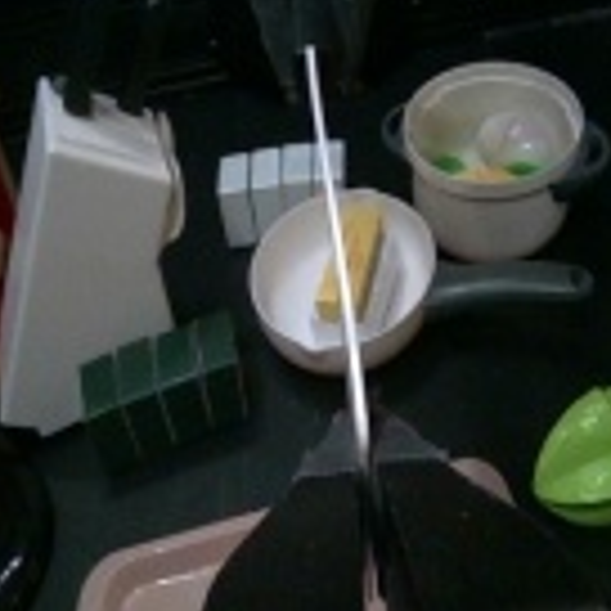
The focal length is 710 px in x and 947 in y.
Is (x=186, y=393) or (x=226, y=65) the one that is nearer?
(x=186, y=393)

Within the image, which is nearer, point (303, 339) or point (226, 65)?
point (303, 339)

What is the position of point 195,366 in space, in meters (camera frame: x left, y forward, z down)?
(0.059, 0.386, 0.025)

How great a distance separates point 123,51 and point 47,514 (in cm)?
18.9

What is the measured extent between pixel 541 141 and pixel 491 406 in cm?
15.7

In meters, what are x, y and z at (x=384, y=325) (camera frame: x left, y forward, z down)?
(-0.047, 0.420, 0.009)

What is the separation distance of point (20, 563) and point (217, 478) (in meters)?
0.103

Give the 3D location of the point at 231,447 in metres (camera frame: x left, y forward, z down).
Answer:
(0.042, 0.402, 0.061)

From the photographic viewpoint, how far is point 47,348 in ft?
1.275

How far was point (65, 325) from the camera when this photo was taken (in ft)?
1.266

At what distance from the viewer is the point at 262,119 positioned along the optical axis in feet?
2.002

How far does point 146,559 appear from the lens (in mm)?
354

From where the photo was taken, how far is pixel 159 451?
0.403 meters

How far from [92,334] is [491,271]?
0.752 feet

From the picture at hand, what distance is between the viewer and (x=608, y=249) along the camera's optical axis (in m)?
0.455

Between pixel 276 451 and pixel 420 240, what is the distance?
0.134 metres

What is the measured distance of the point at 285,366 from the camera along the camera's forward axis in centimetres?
43.3

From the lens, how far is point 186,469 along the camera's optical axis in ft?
1.305

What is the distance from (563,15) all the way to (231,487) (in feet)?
1.548

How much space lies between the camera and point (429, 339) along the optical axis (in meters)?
0.430

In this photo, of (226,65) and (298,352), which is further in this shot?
(226,65)
